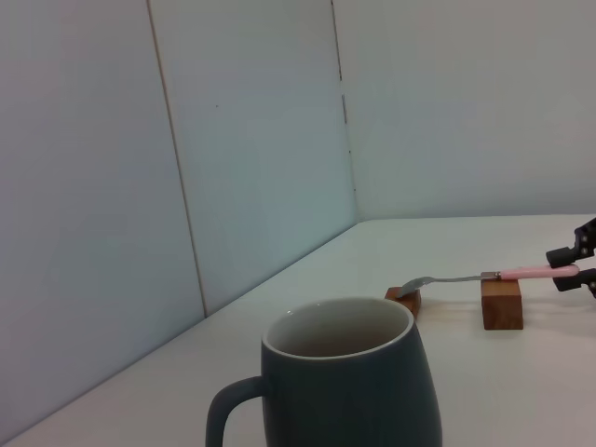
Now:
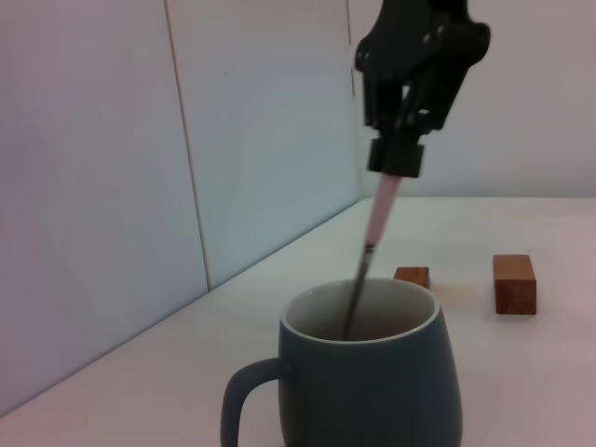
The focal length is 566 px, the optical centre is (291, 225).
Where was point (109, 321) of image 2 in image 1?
[106, 349]
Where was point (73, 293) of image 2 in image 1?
[70, 323]
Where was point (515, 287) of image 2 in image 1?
[501, 303]
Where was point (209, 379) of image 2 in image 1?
[202, 403]
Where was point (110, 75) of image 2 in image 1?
[103, 112]
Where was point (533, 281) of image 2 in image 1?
[518, 297]
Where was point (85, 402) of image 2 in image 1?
[82, 429]
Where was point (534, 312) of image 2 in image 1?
[520, 327]
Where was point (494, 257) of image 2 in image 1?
[482, 274]
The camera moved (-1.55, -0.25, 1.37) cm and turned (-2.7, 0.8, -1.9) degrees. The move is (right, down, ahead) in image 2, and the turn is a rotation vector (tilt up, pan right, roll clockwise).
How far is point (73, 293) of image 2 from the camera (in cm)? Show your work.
Same point in image 1: (70, 323)
Lens distortion: small
With the camera's turn undone = (70, 323) rotated by (2.7, -0.8, 1.9) degrees = (60, 289)
Shift in x = 60 - 73 = -13 px
Pixels from centre = 60 - 291 = -231 px
Depth = (focal length * move right - pixels from centre * move ahead) / shift = (566 * (-1.55) - (-231) * 1.37) / (-13) = (-877.3 - (-316.47)) / (-13) = -560.83 / (-13) = 43.1 cm
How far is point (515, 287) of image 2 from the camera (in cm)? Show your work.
Same point in image 1: (501, 303)
Lens distortion: small
With the camera's turn undone = (501, 303) rotated by (2.7, -0.8, 1.9) degrees = (489, 282)
Shift in x = 489 - 515 = -26 px
Pixels from centre = 489 - 291 = 198 px
Depth = (focal length * move right - pixels from centre * move ahead) / shift = (566 * (-1.55) - 198 * 1.37) / (-26) = (-877.3 - 271.26) / (-26) = -1148.56 / (-26) = 44.2 cm
